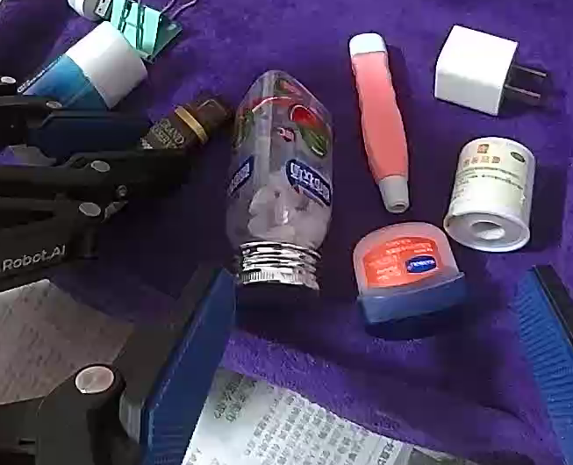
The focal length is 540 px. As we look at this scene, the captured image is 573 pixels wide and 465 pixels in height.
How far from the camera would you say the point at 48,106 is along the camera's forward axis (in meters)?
0.203

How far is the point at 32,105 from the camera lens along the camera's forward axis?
0.649 ft

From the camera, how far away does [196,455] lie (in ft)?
0.590

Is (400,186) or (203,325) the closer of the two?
(203,325)

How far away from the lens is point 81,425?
0.075 meters

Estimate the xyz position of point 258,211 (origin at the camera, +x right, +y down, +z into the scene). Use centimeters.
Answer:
(-0.9, -0.7, 17.4)

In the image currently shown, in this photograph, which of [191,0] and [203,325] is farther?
[191,0]

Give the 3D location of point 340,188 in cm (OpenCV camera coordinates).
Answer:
(2.1, -1.7, 20.8)

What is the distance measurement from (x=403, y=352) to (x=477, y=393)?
0.028m

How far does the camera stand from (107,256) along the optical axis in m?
0.216

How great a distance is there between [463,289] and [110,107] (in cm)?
17.6

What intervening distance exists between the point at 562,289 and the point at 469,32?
0.137m

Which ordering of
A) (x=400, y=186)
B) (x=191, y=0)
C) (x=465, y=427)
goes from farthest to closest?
1. (x=191, y=0)
2. (x=400, y=186)
3. (x=465, y=427)

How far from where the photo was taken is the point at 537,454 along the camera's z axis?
0.124 meters

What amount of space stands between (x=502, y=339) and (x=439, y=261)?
0.036m

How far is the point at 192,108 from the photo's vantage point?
228mm

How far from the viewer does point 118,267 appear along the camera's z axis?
0.700ft

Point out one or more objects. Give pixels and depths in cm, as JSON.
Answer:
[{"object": "small white jar", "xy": [488, 193], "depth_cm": 16.5}, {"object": "red balm tin", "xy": [410, 267], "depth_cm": 16.8}, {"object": "candy bottle", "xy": [282, 171], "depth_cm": 17.6}, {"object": "white charger", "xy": [478, 69], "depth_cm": 19.1}, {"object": "pink tube", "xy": [383, 117], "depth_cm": 20.5}]
